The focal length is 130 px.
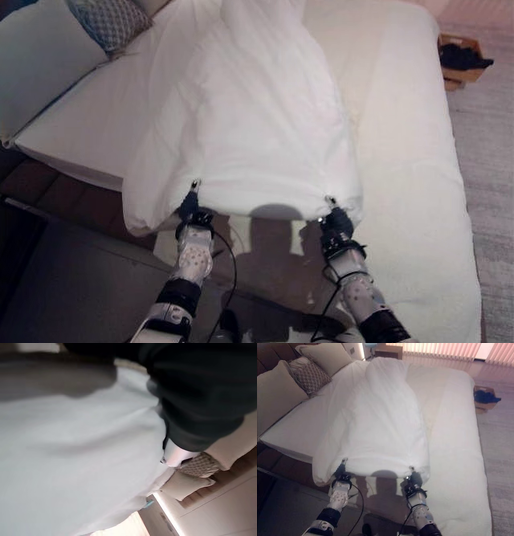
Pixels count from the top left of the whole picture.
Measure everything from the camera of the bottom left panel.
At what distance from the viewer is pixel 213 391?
9.3cm

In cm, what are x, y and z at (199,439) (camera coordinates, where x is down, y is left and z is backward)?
(-0.7, -6.5, -11.9)

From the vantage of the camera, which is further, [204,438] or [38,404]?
[204,438]

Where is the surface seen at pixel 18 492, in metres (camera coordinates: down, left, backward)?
(0.032, 0.080, -0.089)

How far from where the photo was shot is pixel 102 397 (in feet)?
0.332

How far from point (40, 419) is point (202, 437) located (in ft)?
0.432

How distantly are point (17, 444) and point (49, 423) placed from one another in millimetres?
24

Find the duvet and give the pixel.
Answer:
[72, 460]

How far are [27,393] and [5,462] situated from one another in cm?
4.6

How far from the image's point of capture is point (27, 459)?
8.7 centimetres

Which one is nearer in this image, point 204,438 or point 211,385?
point 211,385

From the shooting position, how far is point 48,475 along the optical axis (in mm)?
97

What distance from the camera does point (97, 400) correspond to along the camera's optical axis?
0.100 m

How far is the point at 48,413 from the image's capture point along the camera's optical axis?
0.088m

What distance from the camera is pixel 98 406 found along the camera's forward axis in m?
0.102

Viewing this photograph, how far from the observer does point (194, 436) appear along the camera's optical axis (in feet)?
0.378
